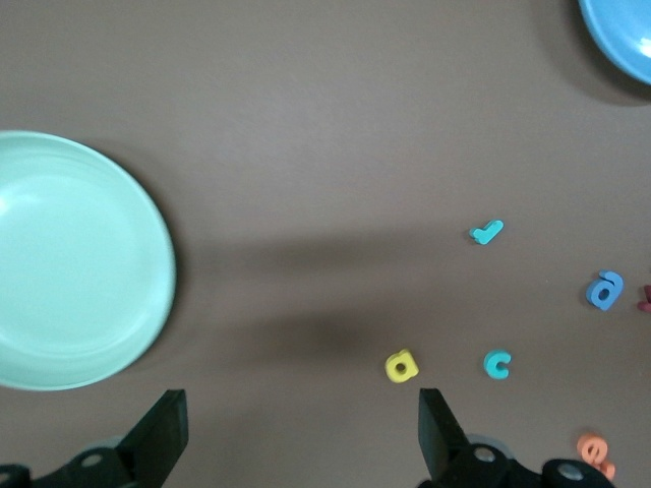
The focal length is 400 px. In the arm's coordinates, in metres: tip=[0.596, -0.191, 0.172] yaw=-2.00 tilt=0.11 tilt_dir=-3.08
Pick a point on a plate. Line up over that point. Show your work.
Plate: at (89, 269)
Going straight down, the gripper lands at: (305, 283)
Error right in the picture ~ -0.174 m
Error up in the picture ~ 0.020 m
Picture right, in the arm's axes = (cos(yaw), sin(yaw)) = (cos(-2.00), sin(-2.00)) = (-0.416, -0.909)
Picture up, in the arm's axes = (-sin(yaw), cos(yaw)) = (0.909, -0.416)
Move = error right * picture right + error up * picture up = -0.174 * (-0.416, -0.909) + 0.020 * (0.909, -0.416) = (0.091, 0.150) m
Target = tip + move = (0.596, -0.191) + (0.091, 0.150) = (0.687, -0.041) m
Distance to move = sqrt(0.091**2 + 0.150**2) = 0.175 m
Lined up to begin with (within 0.02 m)? 0.175 >= 0.02, so no
